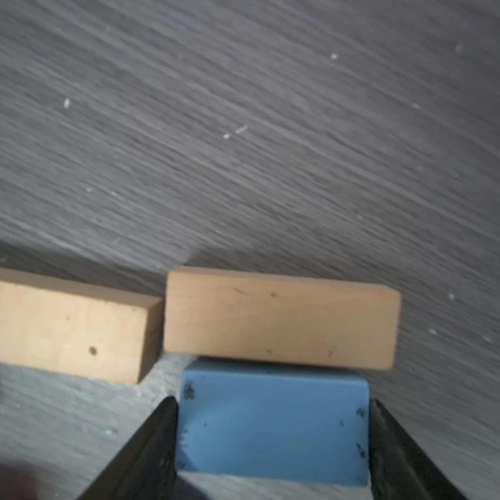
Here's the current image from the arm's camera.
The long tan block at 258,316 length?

In real life, the long tan block at 258,316 is about 0.07 meters long.

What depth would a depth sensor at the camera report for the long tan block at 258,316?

The camera is separated from the long tan block at 258,316 by 0.09 meters.

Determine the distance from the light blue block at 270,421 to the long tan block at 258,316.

The real-world distance between the light blue block at 270,421 and the long tan block at 258,316 is approximately 0.03 meters.

